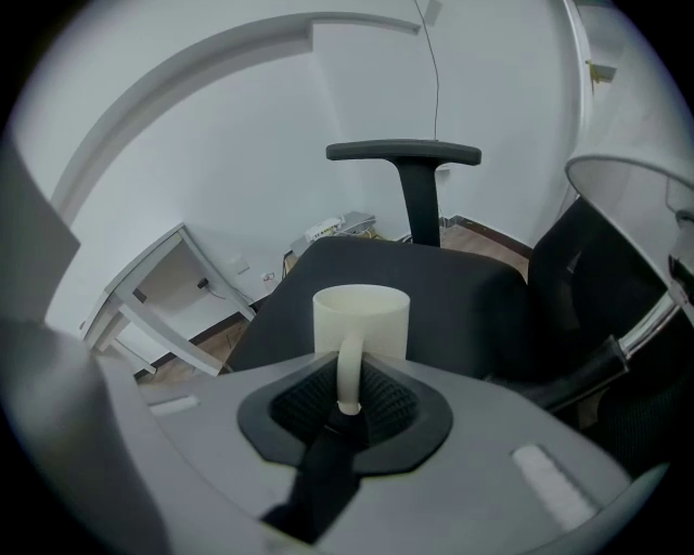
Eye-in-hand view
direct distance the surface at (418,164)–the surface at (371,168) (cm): 73
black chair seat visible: yes
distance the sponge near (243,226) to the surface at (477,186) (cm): sponge not visible
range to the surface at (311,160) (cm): 71
